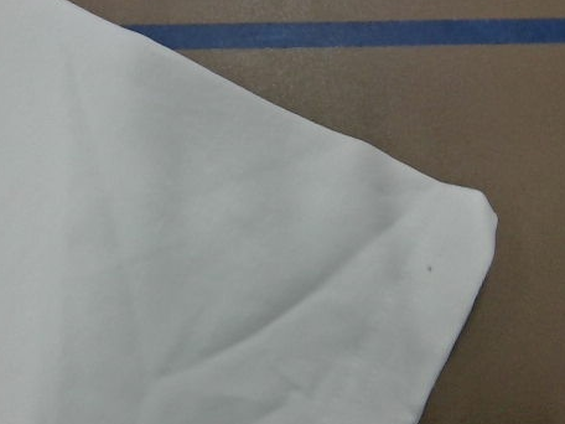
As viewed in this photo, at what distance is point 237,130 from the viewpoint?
0.618ft

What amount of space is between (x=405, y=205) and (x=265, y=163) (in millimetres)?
47

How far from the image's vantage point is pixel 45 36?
7.74 inches

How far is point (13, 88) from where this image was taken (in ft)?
0.630

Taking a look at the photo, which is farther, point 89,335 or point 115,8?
point 115,8

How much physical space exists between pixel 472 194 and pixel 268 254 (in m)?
0.066

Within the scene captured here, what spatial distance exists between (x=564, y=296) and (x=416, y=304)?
45 millimetres

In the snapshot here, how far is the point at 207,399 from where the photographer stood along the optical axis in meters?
0.166

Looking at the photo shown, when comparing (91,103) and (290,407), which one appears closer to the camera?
(290,407)

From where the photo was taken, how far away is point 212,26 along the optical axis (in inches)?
7.83

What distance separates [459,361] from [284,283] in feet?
0.184

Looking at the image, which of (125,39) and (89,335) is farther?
(125,39)

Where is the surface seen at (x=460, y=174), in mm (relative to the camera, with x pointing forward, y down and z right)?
(185, -12, 58)

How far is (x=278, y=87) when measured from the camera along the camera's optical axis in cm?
19.3

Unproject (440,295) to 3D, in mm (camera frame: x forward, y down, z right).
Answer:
(174, 25, 48)

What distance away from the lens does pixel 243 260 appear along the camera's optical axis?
0.580 feet

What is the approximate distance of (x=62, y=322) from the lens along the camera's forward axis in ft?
0.560

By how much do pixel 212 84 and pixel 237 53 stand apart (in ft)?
0.048

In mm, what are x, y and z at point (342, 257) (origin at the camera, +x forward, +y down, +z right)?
(178, 14, 19)

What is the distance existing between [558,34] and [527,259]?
83mm

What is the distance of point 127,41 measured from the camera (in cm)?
19.5
